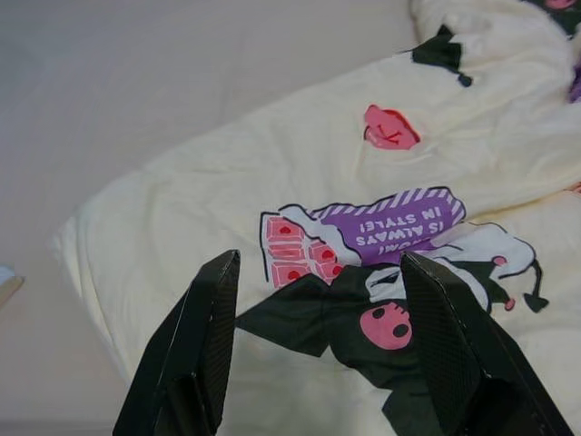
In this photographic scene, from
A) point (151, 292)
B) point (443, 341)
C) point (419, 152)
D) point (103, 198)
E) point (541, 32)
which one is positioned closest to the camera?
point (443, 341)

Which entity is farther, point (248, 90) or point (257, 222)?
point (248, 90)

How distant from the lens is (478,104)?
0.44 metres

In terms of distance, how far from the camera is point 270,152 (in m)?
0.39

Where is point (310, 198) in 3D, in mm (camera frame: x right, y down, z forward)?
(16, -19, 356)

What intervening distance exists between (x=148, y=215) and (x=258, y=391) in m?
0.17

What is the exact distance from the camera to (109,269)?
298 millimetres

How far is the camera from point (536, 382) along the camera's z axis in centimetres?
6.7

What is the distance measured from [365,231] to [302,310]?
0.09 m

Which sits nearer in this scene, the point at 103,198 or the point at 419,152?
the point at 103,198

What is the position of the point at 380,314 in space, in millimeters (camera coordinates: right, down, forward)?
(66, 73, 285)

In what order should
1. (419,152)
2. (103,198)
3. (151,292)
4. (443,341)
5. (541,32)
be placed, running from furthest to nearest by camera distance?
(541,32)
(419,152)
(103,198)
(151,292)
(443,341)

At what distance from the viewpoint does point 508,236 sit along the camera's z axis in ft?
1.08

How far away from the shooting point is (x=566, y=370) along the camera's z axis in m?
0.28

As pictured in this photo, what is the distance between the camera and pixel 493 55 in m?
0.48

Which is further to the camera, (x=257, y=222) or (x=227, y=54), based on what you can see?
(x=227, y=54)

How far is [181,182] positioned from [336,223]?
0.491ft

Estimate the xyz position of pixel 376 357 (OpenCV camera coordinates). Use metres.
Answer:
(0.060, 0.099, 0.270)

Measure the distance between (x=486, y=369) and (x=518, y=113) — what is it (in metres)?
0.44

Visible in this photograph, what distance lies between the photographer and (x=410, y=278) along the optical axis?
0.11 meters

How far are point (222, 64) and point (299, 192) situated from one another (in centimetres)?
31.5

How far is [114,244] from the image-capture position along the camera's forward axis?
0.31 meters

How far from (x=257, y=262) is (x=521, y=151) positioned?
0.30m
